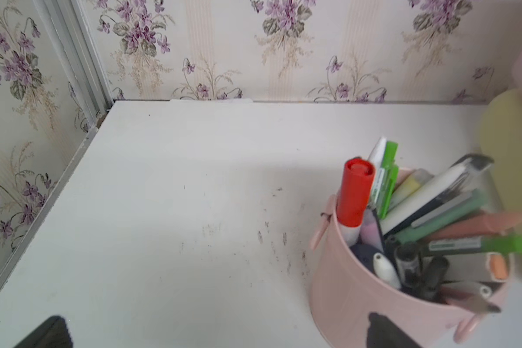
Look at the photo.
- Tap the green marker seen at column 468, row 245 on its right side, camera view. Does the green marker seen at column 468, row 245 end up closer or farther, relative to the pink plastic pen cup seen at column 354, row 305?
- Closer.
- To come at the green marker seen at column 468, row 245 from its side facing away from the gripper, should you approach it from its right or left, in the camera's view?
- Right.
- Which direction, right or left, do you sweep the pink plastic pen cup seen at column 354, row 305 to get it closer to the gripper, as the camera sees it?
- Left.
